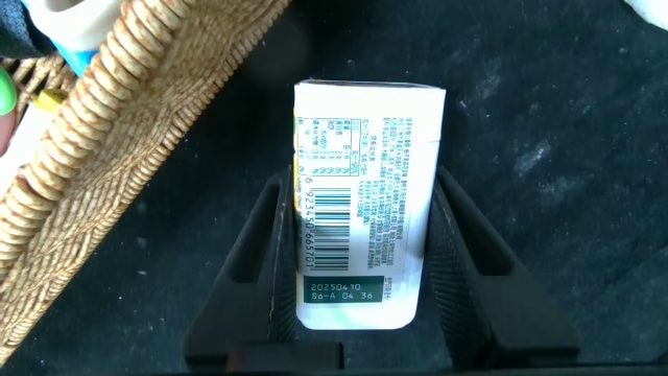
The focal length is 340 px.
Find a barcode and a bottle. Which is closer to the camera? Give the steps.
Barcode: at (330, 231), depth: about 9.9 cm
Bottle: at (75, 21), depth: about 6.3 cm
Comparison: 6.3 < 9.9
Closer to the camera: bottle
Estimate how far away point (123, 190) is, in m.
0.127
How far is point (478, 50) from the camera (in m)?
0.119
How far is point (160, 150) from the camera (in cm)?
12.6
